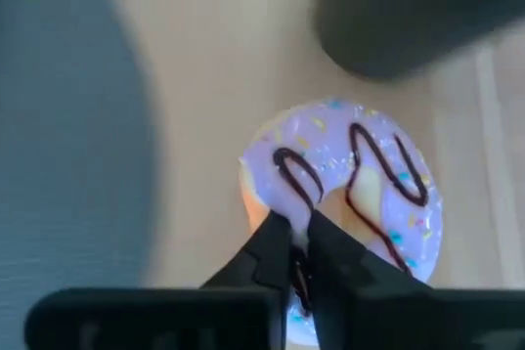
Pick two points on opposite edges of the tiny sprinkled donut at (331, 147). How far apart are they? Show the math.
Physical size ≈ 7.2 cm
Edge pixels: (241, 161), (441, 203)
Size in pixels = √((441 − 241)² + (203 − 161)²) = 204 px
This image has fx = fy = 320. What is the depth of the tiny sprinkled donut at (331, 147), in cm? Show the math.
Depth = focal length × physical size / size in pixels = 320 × 7.2 / 204 = 11.3 cm
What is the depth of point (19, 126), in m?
0.148
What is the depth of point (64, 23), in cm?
16.0
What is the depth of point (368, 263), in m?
0.067
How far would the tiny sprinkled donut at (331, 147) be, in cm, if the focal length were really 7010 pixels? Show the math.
Depth = focal length × physical size / size in pixels = 7010 × 7.2 / 204 = 247.4 cm
